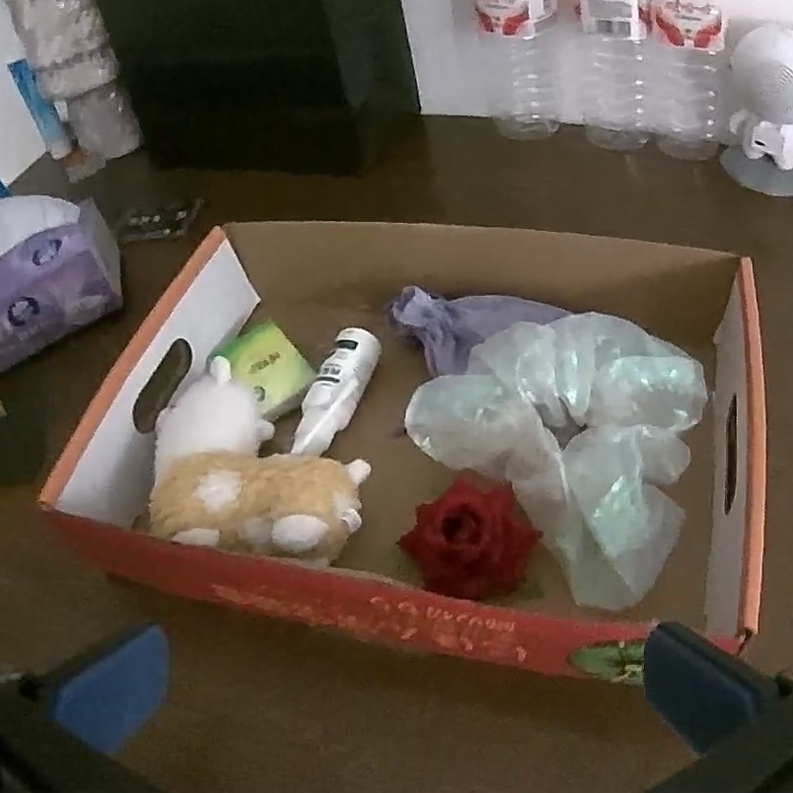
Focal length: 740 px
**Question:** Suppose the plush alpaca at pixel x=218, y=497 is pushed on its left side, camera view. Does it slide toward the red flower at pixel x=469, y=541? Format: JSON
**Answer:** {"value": "yes"}

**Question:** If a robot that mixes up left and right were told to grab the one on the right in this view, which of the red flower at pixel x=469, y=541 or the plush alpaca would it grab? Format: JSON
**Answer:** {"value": "the plush alpaca"}

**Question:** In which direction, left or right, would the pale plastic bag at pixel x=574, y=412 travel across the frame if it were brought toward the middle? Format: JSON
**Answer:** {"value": "left"}

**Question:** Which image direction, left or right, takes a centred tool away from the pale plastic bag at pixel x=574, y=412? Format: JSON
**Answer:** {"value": "left"}

